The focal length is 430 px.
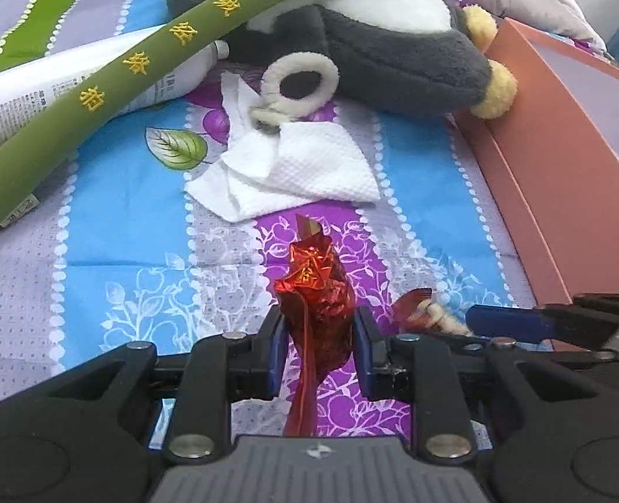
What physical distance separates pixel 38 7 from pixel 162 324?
1.149 ft

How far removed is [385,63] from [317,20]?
0.063 meters

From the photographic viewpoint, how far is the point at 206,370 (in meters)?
0.088

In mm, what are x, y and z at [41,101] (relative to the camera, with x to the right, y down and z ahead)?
(-173, -92, 228)

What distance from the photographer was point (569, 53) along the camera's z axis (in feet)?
1.206

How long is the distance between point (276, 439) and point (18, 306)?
19.8cm

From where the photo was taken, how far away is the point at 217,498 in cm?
5.1

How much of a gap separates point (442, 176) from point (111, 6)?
0.358 m

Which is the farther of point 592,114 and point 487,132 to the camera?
point 592,114

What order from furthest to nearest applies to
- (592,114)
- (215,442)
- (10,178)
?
(592,114) → (10,178) → (215,442)

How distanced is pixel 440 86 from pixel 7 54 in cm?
36.7

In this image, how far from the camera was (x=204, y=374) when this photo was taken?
86mm

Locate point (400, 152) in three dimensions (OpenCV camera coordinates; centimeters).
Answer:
(7.8, -8.4, 35.9)

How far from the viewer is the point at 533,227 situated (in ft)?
1.027

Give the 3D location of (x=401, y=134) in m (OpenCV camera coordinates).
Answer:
(0.081, -0.102, 0.365)

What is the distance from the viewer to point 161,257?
0.801 feet

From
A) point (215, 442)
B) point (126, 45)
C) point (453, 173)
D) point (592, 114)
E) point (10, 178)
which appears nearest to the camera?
point (215, 442)

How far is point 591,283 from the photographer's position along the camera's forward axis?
256mm

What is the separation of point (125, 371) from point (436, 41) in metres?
0.320

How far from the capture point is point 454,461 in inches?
2.30

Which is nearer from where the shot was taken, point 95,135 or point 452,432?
point 452,432

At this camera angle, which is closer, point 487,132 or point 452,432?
point 452,432

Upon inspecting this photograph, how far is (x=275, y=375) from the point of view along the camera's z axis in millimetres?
99
